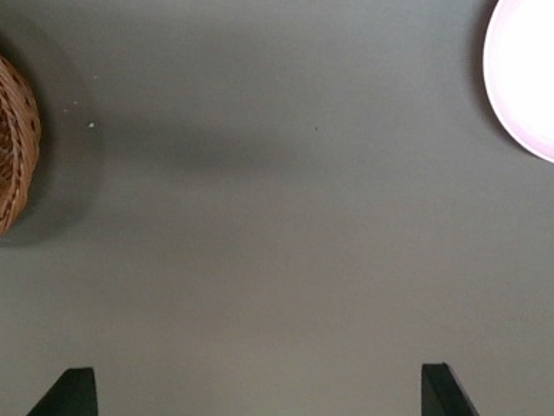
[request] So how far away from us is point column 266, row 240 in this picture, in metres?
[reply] 0.548 metres.
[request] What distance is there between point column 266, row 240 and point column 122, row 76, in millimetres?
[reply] 206 millimetres.
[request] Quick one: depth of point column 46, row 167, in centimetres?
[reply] 55.1 centimetres.
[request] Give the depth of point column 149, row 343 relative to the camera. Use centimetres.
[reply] 61.4 centimetres.
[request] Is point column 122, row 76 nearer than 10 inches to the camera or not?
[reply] No.
